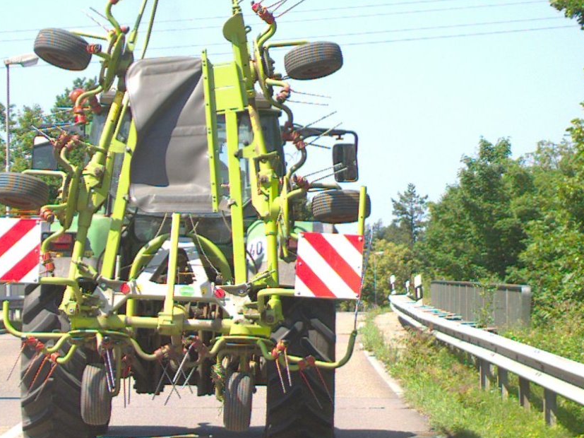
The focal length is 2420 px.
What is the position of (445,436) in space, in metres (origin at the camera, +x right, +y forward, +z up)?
(1.32, 20.94, -1.87)

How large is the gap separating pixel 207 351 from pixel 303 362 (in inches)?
58.6

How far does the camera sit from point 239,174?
15174mm

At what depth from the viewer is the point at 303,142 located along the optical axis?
1603cm

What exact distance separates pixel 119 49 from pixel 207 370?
2.20 metres

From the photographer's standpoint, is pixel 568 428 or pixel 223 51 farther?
pixel 568 428

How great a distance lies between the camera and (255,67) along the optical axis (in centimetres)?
1535

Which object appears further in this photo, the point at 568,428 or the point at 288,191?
the point at 568,428

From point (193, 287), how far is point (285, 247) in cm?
95

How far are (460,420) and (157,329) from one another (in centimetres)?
642

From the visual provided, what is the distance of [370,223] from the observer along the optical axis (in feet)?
52.0

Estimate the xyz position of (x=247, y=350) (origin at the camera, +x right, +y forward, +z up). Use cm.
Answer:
(-29, 1563, -84)

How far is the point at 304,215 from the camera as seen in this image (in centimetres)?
1580

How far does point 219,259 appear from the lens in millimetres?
17393

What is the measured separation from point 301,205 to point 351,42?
1.15 metres

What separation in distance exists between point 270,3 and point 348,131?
1.08 metres

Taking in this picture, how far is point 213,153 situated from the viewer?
15153 mm

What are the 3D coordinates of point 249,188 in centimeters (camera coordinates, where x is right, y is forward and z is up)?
(-28, 1588, 20)

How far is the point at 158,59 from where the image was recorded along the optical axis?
1693cm

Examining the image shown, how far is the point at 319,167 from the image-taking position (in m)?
16.0
